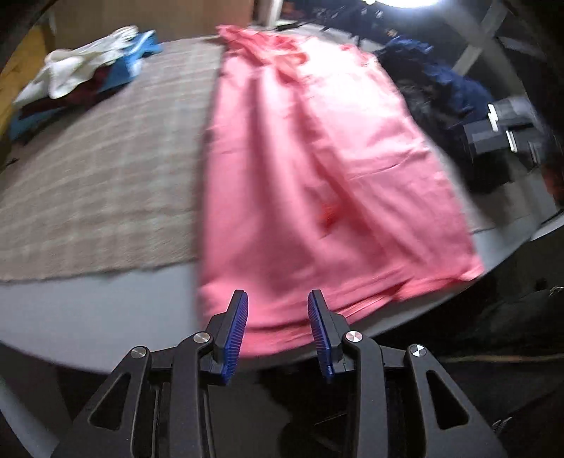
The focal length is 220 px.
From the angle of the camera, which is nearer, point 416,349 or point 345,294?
point 416,349

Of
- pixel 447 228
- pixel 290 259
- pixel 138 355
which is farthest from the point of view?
pixel 447 228

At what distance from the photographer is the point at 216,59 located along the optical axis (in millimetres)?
256

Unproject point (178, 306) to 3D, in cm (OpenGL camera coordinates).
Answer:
(-7.3, -5.0, -14.0)

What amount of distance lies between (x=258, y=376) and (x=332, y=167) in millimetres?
186

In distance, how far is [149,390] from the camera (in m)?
0.054

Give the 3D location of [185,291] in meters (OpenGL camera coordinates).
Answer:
(-0.069, -0.039, -0.144)

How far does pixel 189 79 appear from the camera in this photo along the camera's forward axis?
0.228 metres

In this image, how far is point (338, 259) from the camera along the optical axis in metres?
0.164

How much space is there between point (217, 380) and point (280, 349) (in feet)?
0.240

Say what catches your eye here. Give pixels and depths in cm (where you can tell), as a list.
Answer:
- beige checked cloth (106, 169): 16.2 cm
- dark navy garment (441, 88)
- grey table (88, 317)
- pink garment (317, 169): 18.8 cm

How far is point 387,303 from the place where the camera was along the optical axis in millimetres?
166

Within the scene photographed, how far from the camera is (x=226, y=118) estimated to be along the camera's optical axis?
20.0 cm

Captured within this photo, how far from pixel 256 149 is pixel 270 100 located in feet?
0.253

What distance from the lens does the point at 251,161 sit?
183 mm

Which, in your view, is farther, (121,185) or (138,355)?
(121,185)

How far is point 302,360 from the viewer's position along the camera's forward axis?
0.142m

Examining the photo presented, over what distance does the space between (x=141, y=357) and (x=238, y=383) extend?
9.0cm
